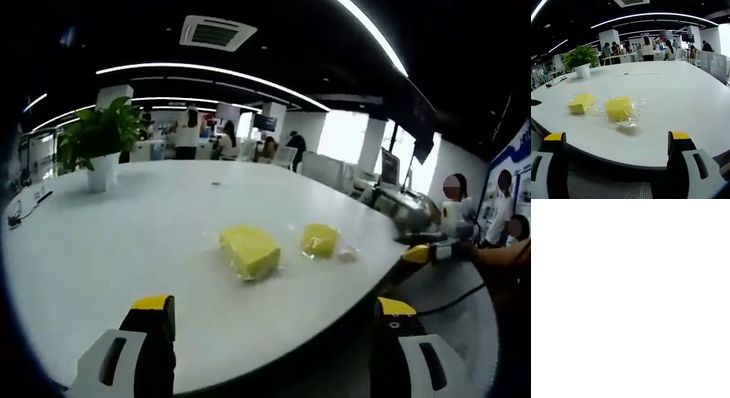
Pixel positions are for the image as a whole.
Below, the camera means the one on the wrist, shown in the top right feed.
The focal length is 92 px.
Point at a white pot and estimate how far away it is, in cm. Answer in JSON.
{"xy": [582, 71], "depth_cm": 82.9}
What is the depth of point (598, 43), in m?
5.525
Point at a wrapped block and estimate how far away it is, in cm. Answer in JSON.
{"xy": [619, 108], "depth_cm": 25.0}
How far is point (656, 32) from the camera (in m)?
5.206
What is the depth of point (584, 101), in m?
0.315
